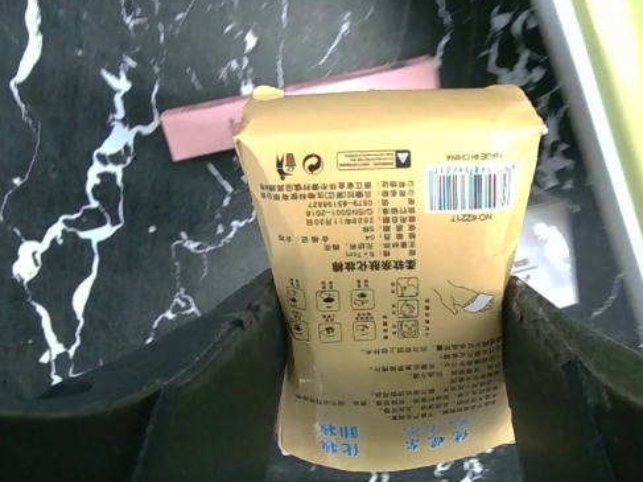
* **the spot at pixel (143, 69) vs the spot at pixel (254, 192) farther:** the spot at pixel (143, 69)
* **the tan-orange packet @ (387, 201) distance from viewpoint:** 11.4 cm
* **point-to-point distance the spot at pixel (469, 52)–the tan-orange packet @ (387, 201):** 19.7 cm
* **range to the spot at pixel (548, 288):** 26.6 cm
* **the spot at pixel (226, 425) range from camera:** 9.8 cm
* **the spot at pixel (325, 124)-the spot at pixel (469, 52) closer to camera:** the spot at pixel (325, 124)
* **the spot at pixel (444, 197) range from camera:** 11.3 cm
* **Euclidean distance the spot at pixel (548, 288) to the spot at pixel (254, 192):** 19.5 cm
